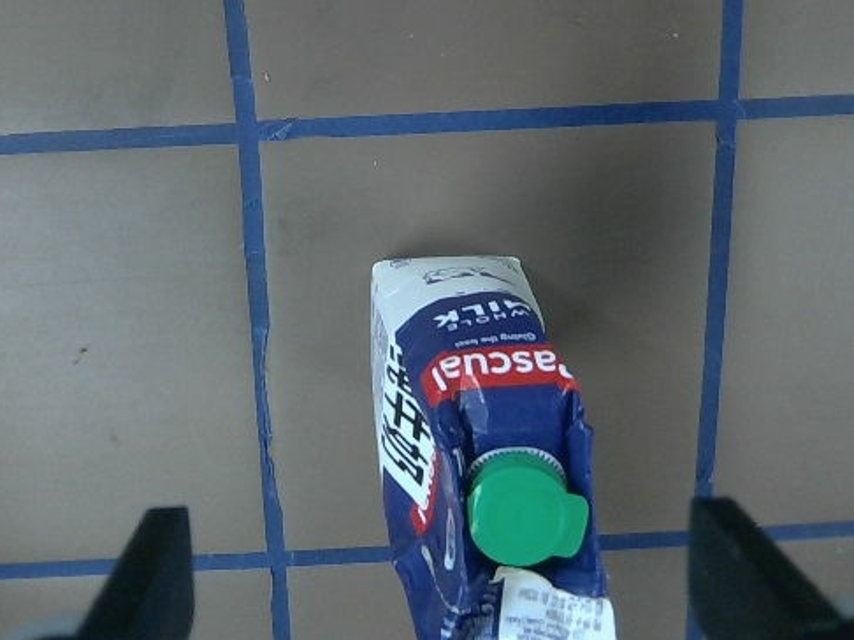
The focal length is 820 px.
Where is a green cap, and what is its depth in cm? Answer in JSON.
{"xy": [524, 519], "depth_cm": 23.7}
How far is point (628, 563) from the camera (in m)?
0.46
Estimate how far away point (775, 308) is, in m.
0.43
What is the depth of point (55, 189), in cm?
40.5
